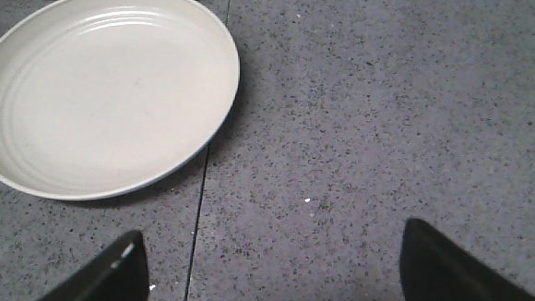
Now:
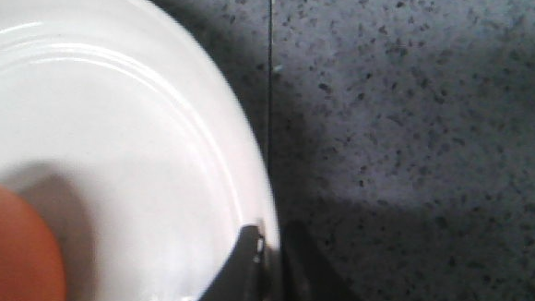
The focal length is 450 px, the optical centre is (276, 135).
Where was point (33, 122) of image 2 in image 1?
[128, 44]
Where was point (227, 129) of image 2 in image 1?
[211, 47]
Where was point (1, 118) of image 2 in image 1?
[113, 41]
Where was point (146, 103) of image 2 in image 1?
[178, 41]
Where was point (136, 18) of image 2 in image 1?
[184, 8]
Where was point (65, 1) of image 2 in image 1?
[157, 1]
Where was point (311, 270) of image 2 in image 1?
on the gripper
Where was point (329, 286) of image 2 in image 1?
on the gripper
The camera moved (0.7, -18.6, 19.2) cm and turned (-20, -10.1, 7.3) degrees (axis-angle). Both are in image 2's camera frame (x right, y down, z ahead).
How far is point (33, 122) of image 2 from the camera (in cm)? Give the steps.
Same point in image 1: (128, 44)
Lens distortion: small
Corrected for the turn = (128, 44) rotated by (20, 10.1, -7.3) degrees = (177, -113)
Parallax in y = -113 - 122 = -235 px
Pixels from centre = -113 - 135 = -248 px
Depth = (focal length * move down - pixels from centre * move ahead) / parallax = (450 * (-18.6) - (-248) * 19.2) / (-235) = (-8370 - (-4761.6)) / (-235) = -3608.4 / (-235) = 15.4 cm
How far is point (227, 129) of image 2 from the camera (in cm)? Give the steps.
Same point in image 1: (211, 47)
Lens distortion: small
Corrected for the turn = (211, 47) rotated by (20, 10.1, -7.3) degrees = (265, -128)
Parallax in y = -128 - 129 = -257 px
Pixels from centre = -128 - 135 = -263 px
Depth = (focal length * move down - pixels from centre * move ahead) / parallax = (450 * (-18.6) - (-263) * 19.2) / (-257) = (-8370 - (-5049.6)) / (-257) = -3320.4 / (-257) = 12.9 cm
